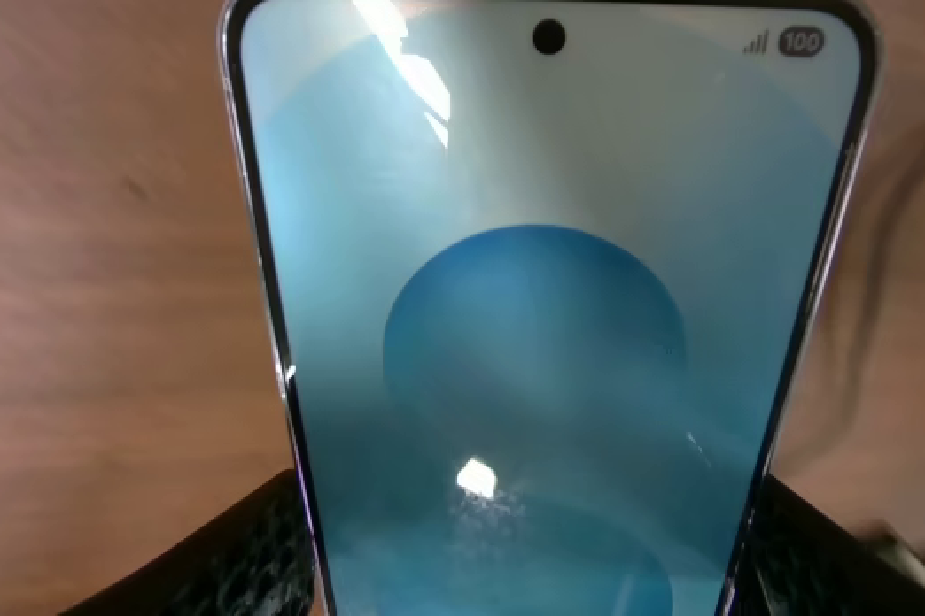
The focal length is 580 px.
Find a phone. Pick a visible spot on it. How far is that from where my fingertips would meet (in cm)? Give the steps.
Where the fingertips would meet: pixel (522, 502), depth ≈ 9.5 cm
Phone: pixel (548, 156), depth ≈ 6.6 cm
Forward = object depth − fingertip depth = 6.6 − 9.5 = -2.9 cm
Right of the fingertips ≈ 0.3 cm
Down from the fingertips ≈ -5.0 cm
Straight-line distance = √(forward² + right² + down²) = √((-2.9)² + 0.3² + (-5.0)²) = 5.8 cm
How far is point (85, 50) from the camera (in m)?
0.120
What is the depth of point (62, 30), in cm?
11.7
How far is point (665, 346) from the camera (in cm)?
7.6
